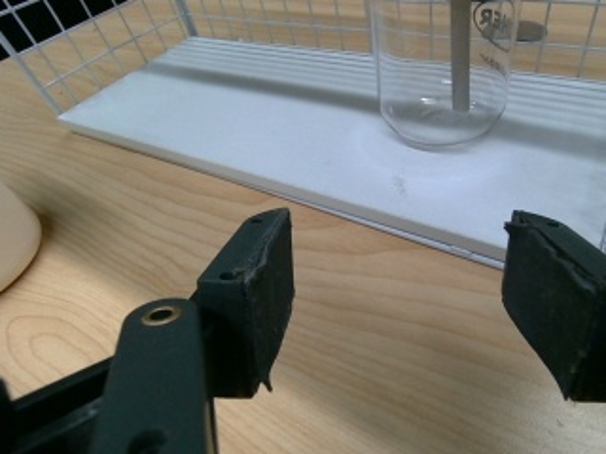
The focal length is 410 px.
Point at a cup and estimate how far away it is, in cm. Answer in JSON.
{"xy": [442, 42], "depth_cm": 18.2}
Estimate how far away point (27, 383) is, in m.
0.183
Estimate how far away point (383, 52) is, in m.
0.199
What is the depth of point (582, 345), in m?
0.074
